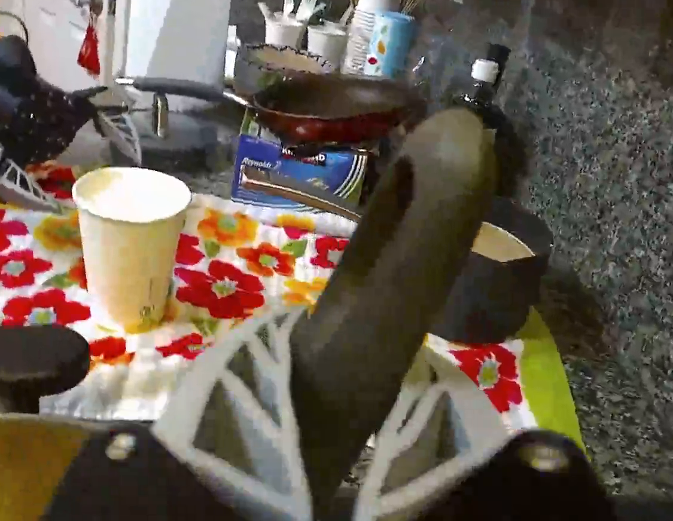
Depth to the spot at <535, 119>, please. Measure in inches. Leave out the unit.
29.0

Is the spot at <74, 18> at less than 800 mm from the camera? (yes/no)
no

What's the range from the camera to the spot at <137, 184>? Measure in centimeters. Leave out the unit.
45.9

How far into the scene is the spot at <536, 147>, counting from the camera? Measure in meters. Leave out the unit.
0.727

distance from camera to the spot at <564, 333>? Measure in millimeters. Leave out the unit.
576

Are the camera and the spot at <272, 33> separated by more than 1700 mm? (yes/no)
no

